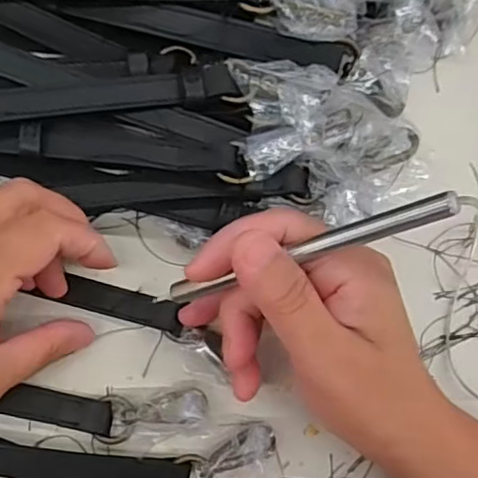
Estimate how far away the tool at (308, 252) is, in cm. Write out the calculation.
Opposite edges: (157, 301), (457, 200)
True size across the line of sight ≈ 12.7 cm
Size in pixels = √((457 − 157)² + (301 − 200)²) = 317 px
Focal length ≈ 580 px
Depth = focal length × true size / size in pixels = 580 × 12.7 / 317 = 23.2 cm
